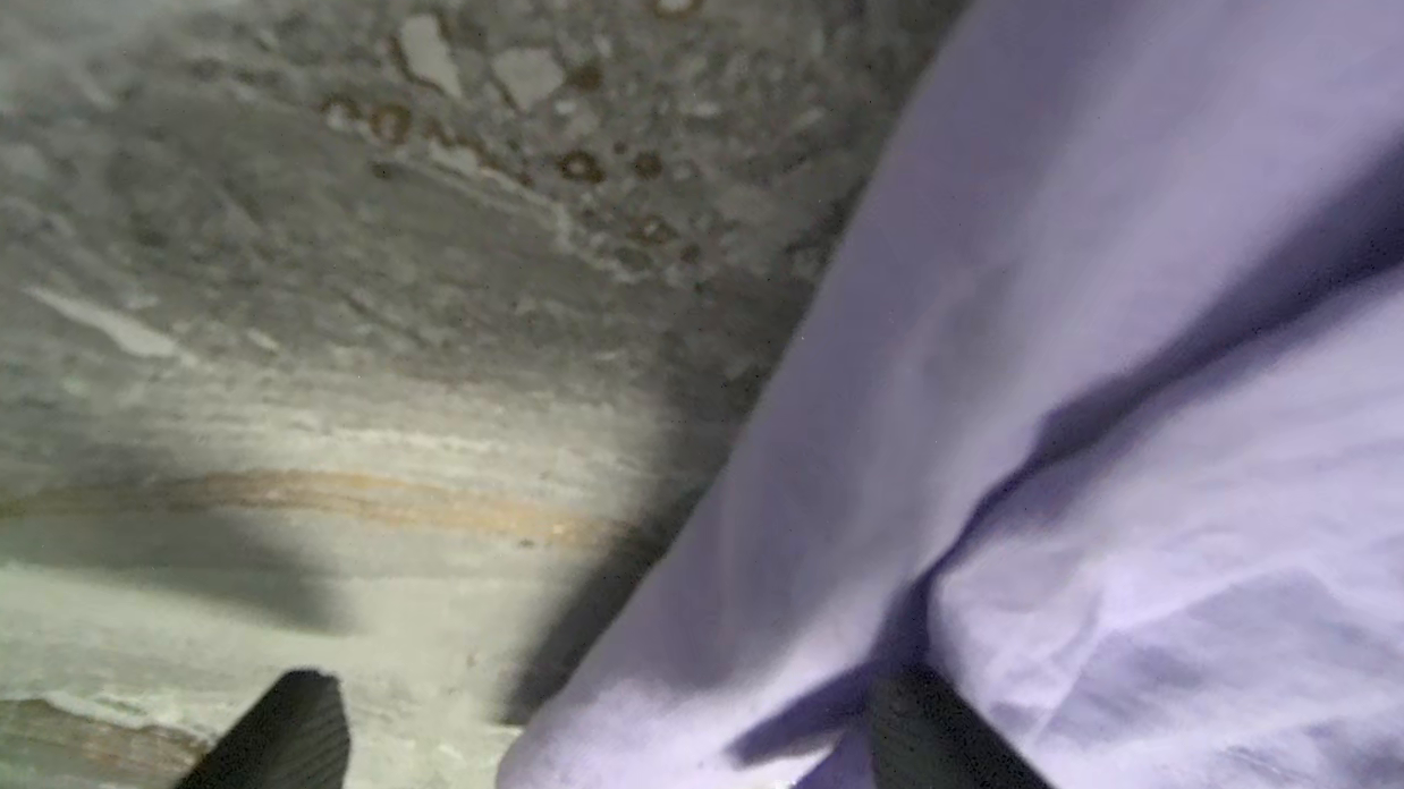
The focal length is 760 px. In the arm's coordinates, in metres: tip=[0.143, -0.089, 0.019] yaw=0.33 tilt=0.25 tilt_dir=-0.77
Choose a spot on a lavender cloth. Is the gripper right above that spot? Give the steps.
Lavender cloth: pixel (1363, 302)
Going straight down, the gripper lands at: (609, 692)
Gap right in the picture ≈ 0.064 m
Gap up in the picture ≈ 0.057 m
Picture right, in the arm's axes = (cos(yaw), sin(yaw)) = (cos(0.33), sin(0.33)) = (0.946, 0.324)
Picture up, in the arm's axes = (-sin(yaw), cos(yaw)) = (-0.324, 0.946)
Move = gap right × picture right + gap up × picture up = 0.064 × (0.946, 0.324) + 0.057 × (-0.324, 0.946) = (0.042, 0.075) m
Goal = tip + move = (0.143, -0.089) + (0.042, 0.075) = (0.185, -0.014) m
Length of the move = √(0.042² + 0.075²) = 0.086 m
Lined up (within 0.02 m)? 0.086 ≥ 0.02, so no
